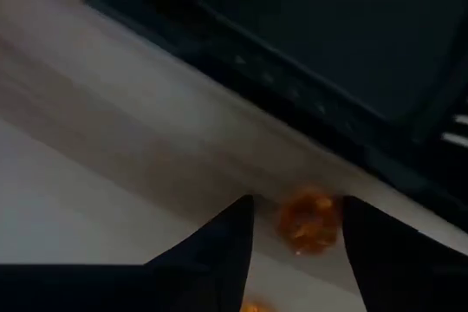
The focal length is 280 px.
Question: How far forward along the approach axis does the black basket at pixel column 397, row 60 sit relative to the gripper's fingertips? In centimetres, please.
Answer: 0.7

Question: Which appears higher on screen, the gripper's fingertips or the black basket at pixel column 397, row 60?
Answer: the black basket at pixel column 397, row 60

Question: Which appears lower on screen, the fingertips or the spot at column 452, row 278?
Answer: the spot at column 452, row 278

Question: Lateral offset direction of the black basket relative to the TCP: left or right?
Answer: right

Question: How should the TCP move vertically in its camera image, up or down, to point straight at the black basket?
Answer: up

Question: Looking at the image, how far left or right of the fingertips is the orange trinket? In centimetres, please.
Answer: 0.5 right

